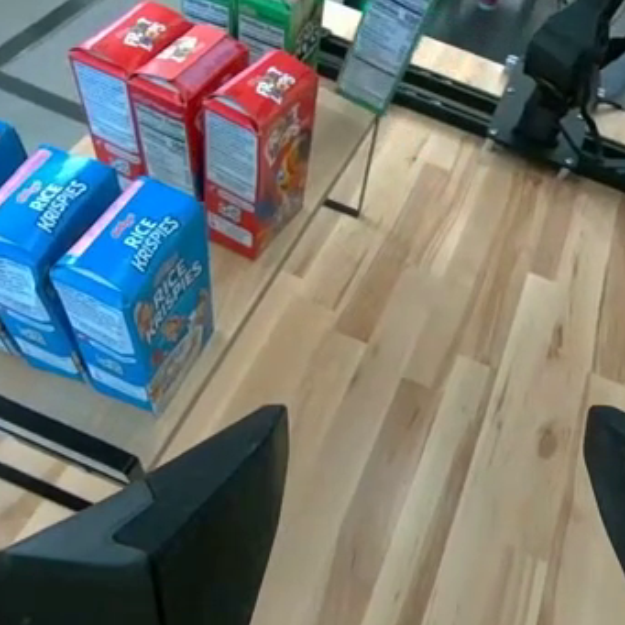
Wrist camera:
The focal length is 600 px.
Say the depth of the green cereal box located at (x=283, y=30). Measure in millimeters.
About 430mm
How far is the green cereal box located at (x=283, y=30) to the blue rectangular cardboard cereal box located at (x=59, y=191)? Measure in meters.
About 0.224m
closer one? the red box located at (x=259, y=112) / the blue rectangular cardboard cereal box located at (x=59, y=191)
The blue rectangular cardboard cereal box
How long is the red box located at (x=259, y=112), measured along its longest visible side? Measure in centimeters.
About 13.5cm
